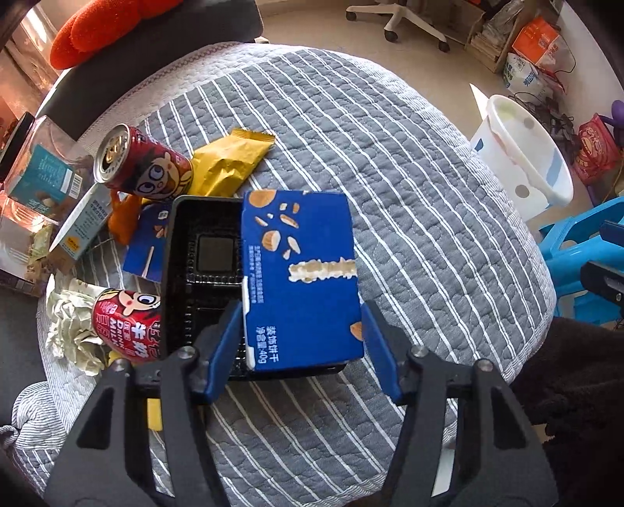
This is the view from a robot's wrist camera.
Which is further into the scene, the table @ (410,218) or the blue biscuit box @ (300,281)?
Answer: the table
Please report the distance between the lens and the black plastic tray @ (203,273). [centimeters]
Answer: 14.6 cm
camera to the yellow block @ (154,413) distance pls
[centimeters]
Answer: 12.1 cm
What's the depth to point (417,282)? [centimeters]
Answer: 17.9 cm
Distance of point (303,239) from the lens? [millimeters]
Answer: 118 mm
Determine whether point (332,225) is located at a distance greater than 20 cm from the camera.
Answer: no
